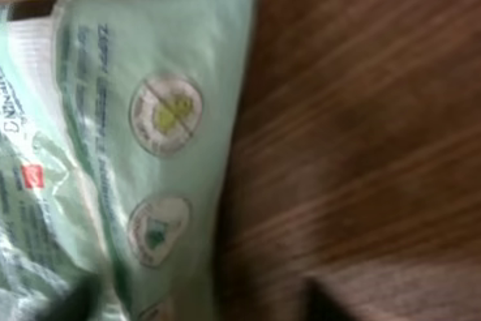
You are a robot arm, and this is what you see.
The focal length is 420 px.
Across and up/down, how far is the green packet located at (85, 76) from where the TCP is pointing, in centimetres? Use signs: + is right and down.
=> (-1.9, -5.1)
